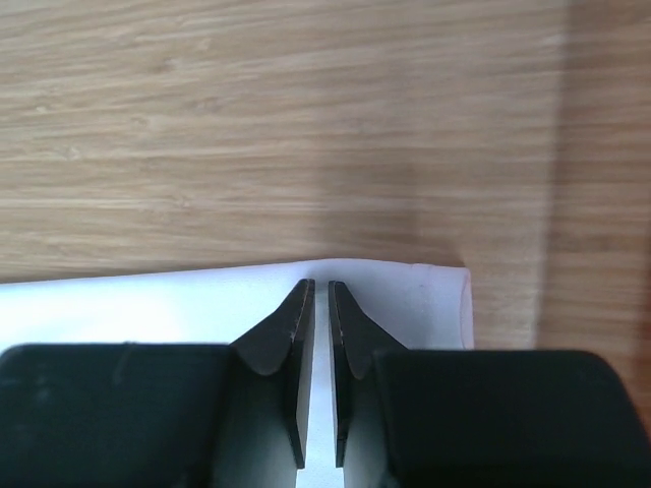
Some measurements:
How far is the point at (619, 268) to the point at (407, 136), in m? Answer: About 0.08 meters, straight-line.
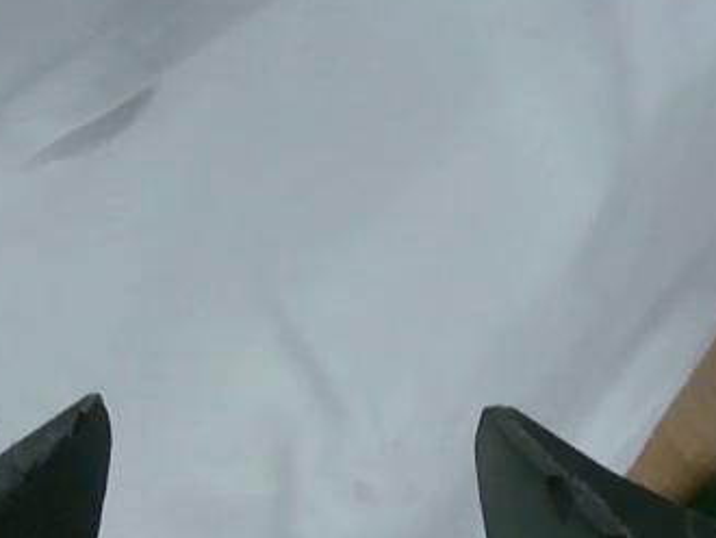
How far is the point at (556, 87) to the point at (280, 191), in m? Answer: About 0.12 meters, straight-line.
